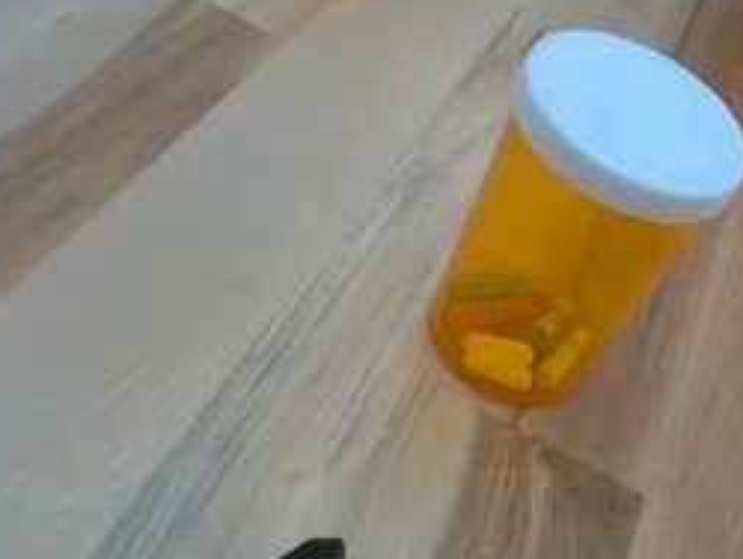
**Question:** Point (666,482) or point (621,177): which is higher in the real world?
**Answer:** point (621,177)

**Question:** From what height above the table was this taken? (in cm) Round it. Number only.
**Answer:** 15

